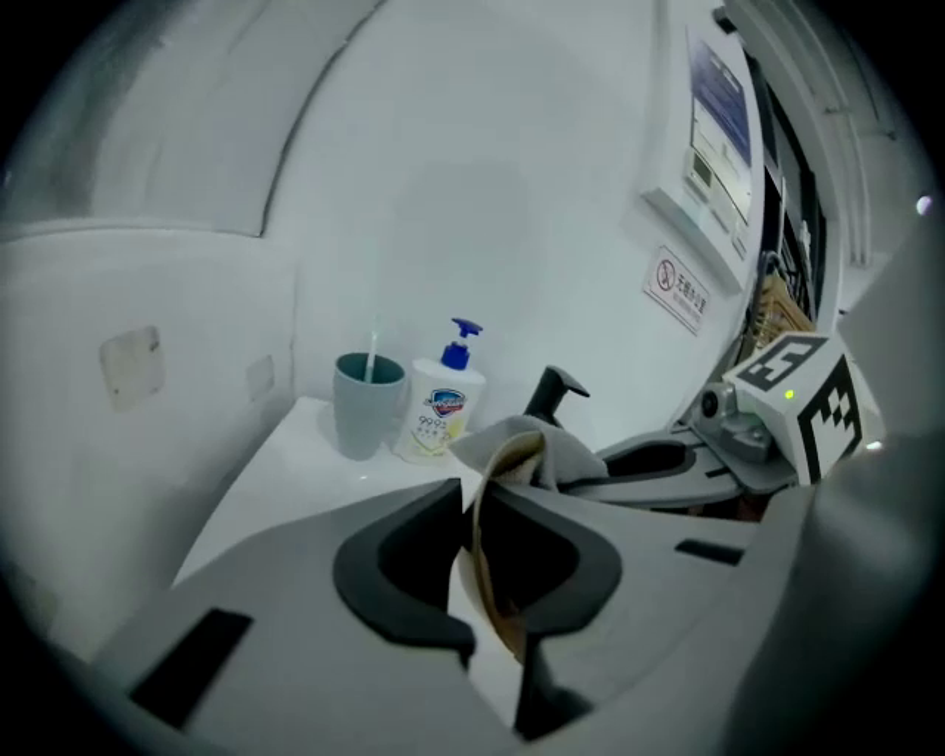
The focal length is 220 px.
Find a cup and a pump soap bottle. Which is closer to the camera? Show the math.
Cup: at (365, 408), depth ≈ 22.2 cm
Pump soap bottle: at (445, 390), depth ≈ 24.9 cm
Compare the depths: 22.2 < 24.9
Closer: cup
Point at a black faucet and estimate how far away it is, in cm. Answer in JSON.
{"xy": [555, 381], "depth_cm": 28.8}
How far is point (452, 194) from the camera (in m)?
0.28
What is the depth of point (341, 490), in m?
0.21
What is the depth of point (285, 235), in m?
0.26
